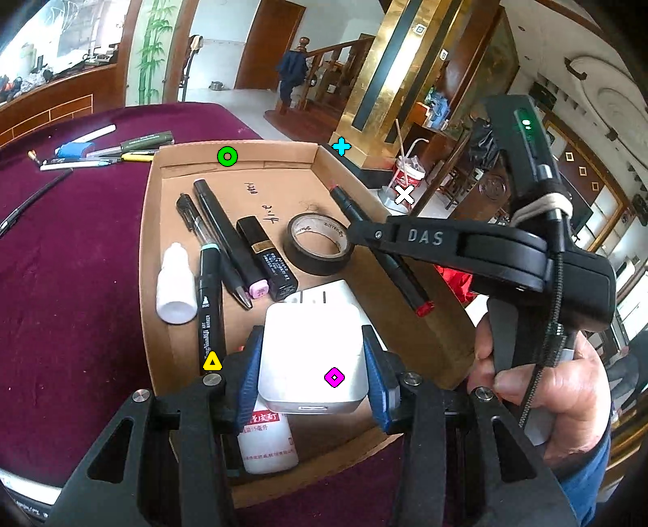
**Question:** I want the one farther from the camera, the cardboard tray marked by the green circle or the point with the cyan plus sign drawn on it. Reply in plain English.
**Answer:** The point with the cyan plus sign drawn on it, I'd say.

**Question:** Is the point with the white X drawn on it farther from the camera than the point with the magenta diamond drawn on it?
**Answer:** Yes.

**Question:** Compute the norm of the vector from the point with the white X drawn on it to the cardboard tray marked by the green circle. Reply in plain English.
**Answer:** Roughly 214.2 cm.

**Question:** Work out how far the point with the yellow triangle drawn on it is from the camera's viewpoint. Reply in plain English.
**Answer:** I'd say 11.9 cm.

